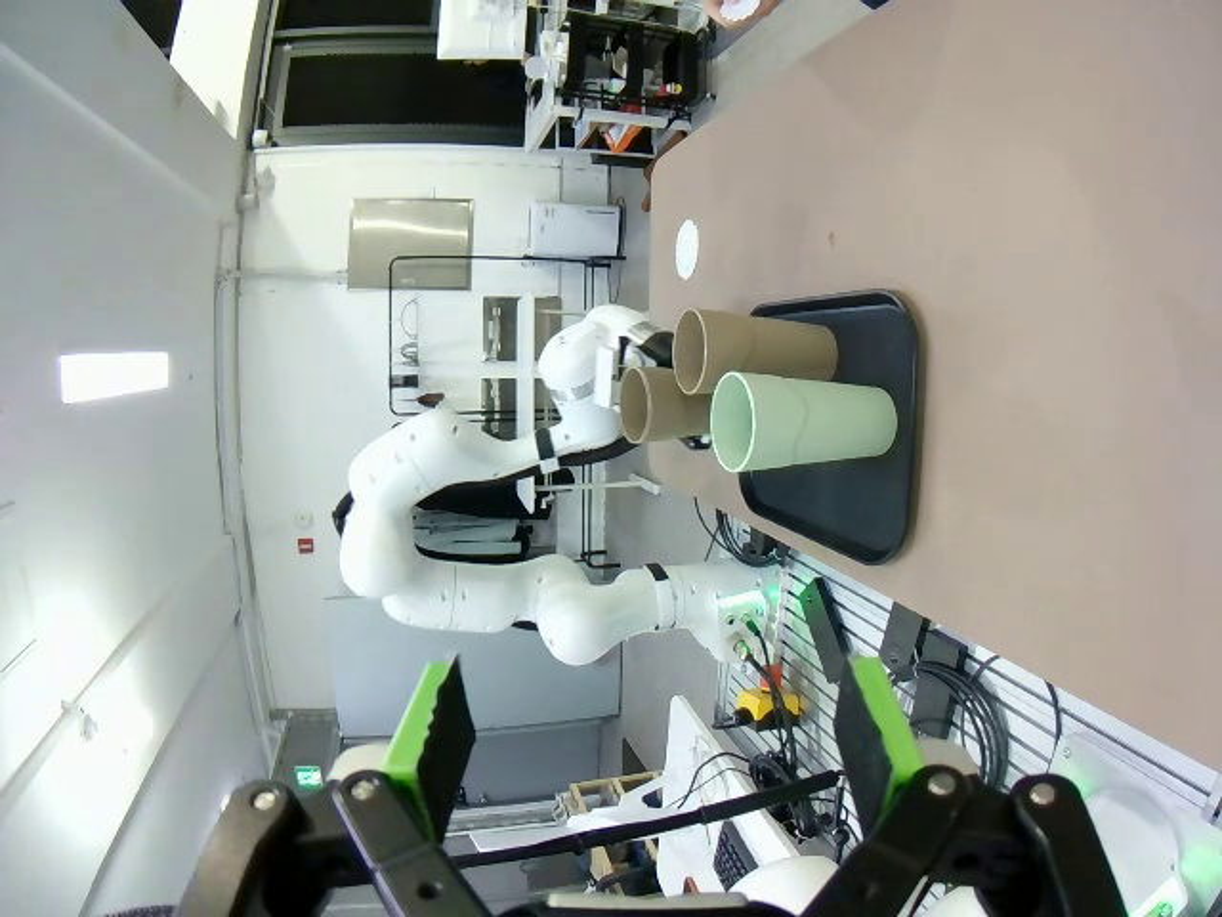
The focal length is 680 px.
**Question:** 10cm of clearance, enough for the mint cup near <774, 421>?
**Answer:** yes

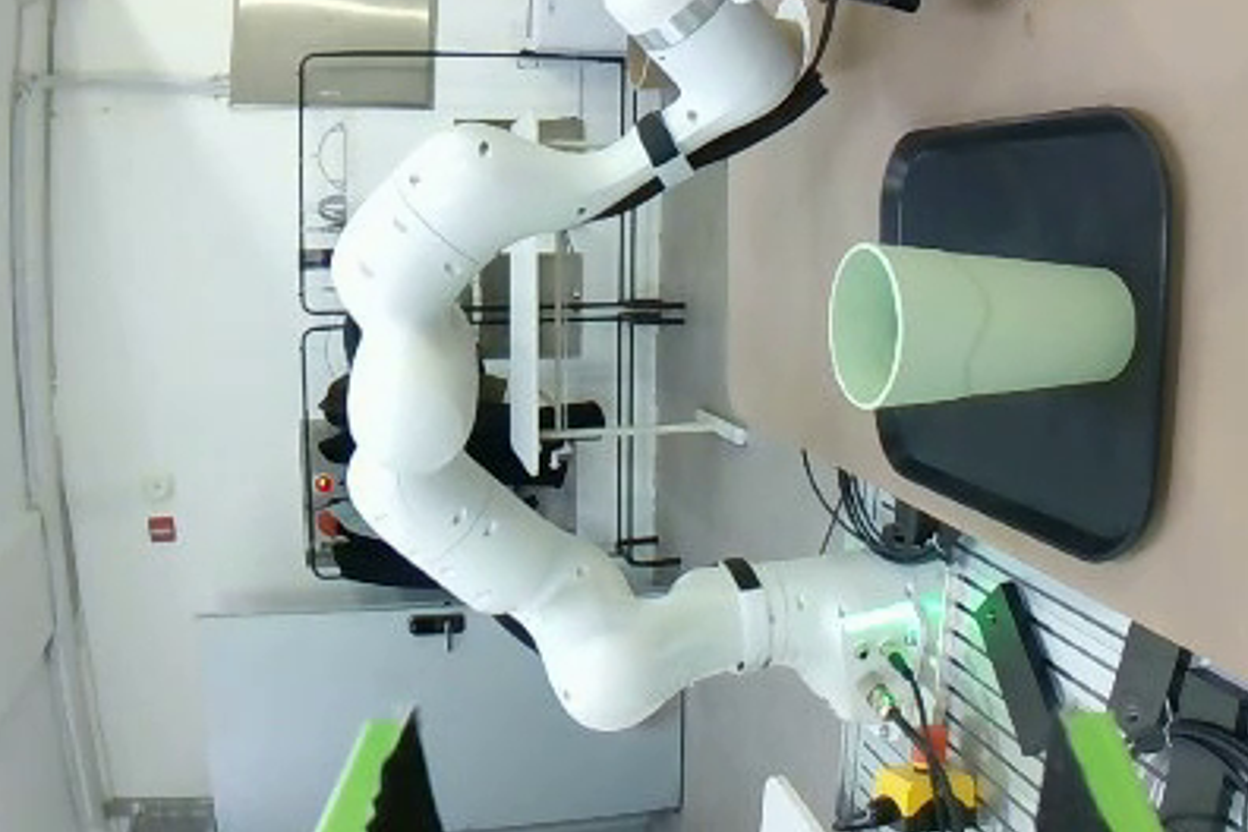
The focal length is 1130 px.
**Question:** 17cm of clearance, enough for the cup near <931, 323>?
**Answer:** yes

